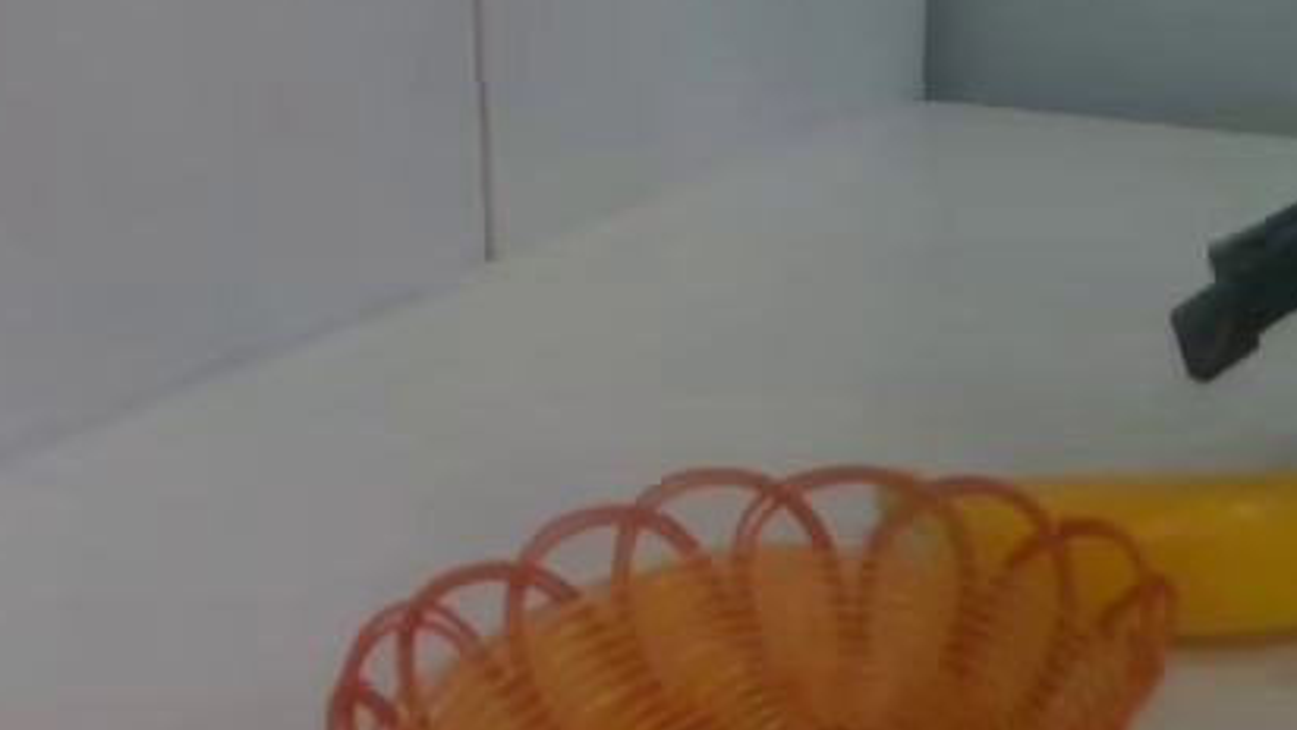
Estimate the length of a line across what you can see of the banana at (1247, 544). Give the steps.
Physical size ≈ 3.8 cm
Opposite edges: (1243, 479), (1253, 639)
Apparent size = √((1253 − 1243)² + (639 − 479)²) = 160 px
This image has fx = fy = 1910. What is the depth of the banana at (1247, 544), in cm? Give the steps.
Depth = focal length × physical size ÷ apparent size = 1910 × 3.8 ÷ 160 = 45.4 cm
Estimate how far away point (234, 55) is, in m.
0.62
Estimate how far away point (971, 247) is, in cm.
75.6
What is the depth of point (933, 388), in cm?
61.0
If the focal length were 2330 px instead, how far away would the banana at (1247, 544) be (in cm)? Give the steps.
Depth = focal length × physical size ÷ apparent size = 2330 × 3.8 ÷ 160 = 55.3 cm
